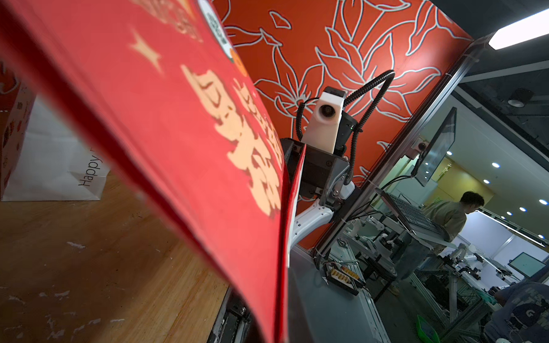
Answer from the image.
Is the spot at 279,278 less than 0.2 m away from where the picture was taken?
Yep.
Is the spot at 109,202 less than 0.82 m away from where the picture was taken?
Yep.
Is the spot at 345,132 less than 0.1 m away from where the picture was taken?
Nope.
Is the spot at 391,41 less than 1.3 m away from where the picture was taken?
Yep.
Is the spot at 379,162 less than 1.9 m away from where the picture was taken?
Yep.
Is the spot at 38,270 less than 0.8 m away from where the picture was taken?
Yep.
